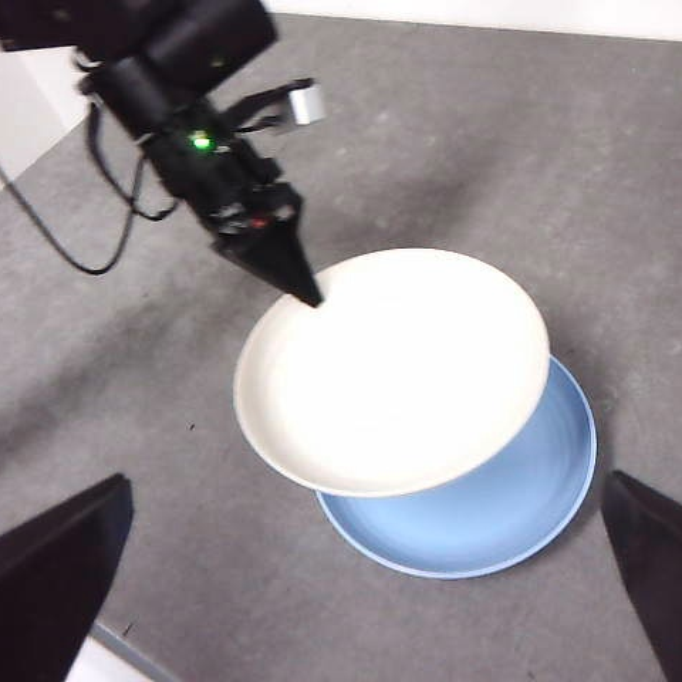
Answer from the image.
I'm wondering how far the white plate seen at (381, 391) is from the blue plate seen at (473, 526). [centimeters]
11.4 centimeters
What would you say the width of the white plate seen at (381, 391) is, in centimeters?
18.9 centimeters
